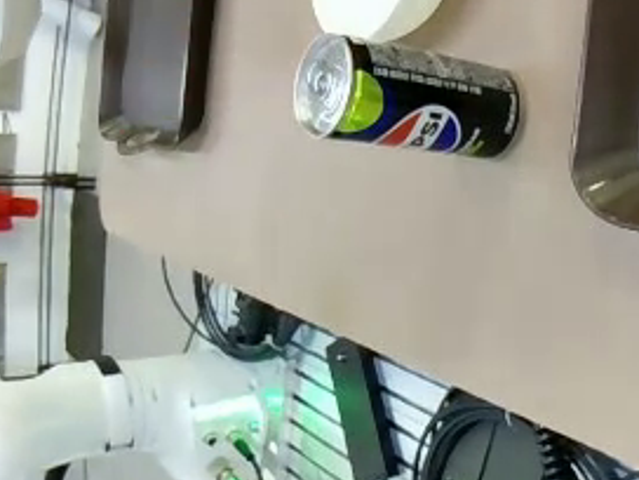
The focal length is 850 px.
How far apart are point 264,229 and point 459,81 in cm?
31.5

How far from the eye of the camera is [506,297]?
46.6 cm

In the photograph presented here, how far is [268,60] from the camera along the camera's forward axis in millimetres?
709

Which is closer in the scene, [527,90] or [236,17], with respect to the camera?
[527,90]

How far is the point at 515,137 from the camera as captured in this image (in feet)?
1.52

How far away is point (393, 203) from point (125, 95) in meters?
0.57

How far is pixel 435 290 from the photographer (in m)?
0.52

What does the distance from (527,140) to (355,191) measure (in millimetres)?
168

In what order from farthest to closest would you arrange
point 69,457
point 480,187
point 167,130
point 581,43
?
point 69,457, point 167,130, point 480,187, point 581,43

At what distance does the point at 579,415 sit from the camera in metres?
0.42

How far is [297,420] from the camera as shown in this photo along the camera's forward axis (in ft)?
3.12

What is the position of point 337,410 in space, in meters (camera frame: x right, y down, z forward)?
(0.017, 0.178, 0.881)

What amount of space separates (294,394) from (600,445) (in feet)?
1.92

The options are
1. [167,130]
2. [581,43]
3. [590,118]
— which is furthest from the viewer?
[167,130]

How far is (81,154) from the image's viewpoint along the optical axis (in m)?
4.14

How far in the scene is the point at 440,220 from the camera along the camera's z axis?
20.31 inches

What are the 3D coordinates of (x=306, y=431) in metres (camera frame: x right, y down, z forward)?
(-0.016, 0.213, 0.938)

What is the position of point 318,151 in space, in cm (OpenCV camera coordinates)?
(-0.1, -6.7, 64.2)

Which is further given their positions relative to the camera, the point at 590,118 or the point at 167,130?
the point at 167,130

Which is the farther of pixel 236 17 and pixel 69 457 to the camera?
pixel 69 457

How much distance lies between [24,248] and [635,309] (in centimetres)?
402.2

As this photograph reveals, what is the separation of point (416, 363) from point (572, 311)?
13.6cm

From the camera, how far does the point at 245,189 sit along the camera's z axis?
74.2 cm
